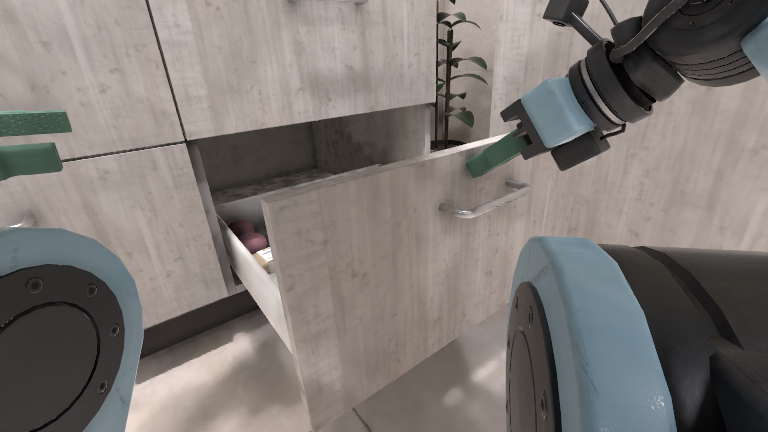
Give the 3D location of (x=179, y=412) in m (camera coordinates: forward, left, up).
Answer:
(0.542, 0.313, -0.301)

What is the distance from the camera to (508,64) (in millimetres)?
702

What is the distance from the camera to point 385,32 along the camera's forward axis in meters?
0.65

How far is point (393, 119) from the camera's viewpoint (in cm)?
88.6

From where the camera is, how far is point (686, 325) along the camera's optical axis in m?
0.06

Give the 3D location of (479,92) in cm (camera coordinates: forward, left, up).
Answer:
(144.8, -39.1, 50.5)

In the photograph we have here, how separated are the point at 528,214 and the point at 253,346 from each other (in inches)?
21.12

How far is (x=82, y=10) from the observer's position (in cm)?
40.8

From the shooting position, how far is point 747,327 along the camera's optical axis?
0.06 meters

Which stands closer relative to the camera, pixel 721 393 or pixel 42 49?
pixel 721 393

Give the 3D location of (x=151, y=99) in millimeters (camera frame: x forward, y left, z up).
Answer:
(471, 309, 155)

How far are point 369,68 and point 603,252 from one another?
641mm

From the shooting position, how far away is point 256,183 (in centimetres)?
119.3

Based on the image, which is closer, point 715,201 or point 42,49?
point 42,49

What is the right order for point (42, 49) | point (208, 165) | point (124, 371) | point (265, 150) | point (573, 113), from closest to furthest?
1. point (124, 371)
2. point (573, 113)
3. point (42, 49)
4. point (208, 165)
5. point (265, 150)

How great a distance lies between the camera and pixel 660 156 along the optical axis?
54.5 cm

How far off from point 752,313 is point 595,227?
26.65 inches

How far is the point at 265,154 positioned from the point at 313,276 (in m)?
0.97

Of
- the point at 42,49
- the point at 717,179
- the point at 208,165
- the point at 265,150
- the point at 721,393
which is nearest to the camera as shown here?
the point at 721,393

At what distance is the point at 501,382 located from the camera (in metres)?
0.56

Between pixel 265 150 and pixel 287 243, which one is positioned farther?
pixel 265 150

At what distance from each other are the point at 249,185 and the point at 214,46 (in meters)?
0.72

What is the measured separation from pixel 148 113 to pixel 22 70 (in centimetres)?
12.1
